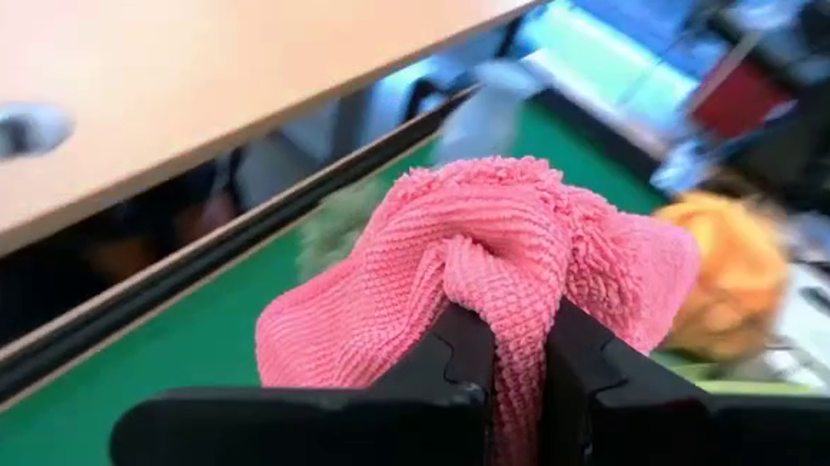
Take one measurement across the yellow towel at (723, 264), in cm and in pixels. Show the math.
True size ≈ 18.2 cm
Edges: (718, 196), (731, 360)
Size in the image = sqrt((731 - 718)^2 + (360 - 196)^2) = 165 px
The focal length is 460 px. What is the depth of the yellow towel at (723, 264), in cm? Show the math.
Depth = focal length * true size / size in the image = 460 * 18.2 / 165 = 50.7 cm
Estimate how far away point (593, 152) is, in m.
0.720
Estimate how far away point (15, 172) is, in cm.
38.7
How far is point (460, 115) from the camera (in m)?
0.357
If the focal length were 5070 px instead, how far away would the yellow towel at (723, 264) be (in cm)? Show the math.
Depth = focal length * true size / size in the image = 5070 * 18.2 / 165 = 559.2 cm
